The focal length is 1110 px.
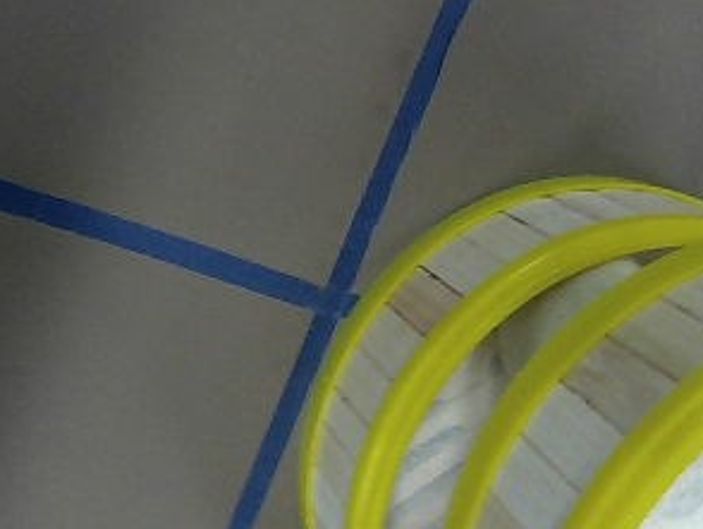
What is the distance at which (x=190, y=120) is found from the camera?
1.231 feet

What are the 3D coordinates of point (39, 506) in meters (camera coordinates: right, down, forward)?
(-0.112, 0.087, 0.397)

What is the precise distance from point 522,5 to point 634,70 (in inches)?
2.14

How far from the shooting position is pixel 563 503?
11.57 inches

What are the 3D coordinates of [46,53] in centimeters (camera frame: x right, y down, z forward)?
(-10.0, -6.9, 35.3)

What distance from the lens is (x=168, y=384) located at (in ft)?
1.31

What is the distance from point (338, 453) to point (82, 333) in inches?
3.90

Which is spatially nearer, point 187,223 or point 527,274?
point 527,274

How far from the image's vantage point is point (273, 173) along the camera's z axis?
0.39 metres

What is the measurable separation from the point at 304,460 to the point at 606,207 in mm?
144

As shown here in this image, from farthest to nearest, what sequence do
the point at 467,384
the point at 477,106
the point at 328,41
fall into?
the point at 477,106
the point at 328,41
the point at 467,384

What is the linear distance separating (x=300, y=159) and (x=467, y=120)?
65 millimetres

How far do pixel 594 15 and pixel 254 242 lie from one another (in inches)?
5.99

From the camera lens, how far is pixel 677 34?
42.7 centimetres

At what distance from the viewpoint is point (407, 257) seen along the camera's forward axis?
1.339 ft

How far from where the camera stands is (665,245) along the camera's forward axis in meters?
0.37

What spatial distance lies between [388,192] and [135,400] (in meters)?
0.12

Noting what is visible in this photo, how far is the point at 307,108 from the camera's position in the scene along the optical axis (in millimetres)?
388

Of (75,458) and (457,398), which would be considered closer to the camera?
(457,398)

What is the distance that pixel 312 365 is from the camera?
0.42 metres

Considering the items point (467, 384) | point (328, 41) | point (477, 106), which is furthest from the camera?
point (477, 106)

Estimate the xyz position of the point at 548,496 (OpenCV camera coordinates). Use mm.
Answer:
(51, 60, 299)

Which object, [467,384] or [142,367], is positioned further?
[142,367]
